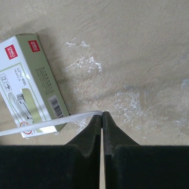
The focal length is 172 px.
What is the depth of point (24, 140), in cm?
27.1
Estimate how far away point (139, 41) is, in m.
0.164
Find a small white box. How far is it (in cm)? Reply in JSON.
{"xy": [26, 82], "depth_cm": 18.1}
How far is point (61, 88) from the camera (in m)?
0.211
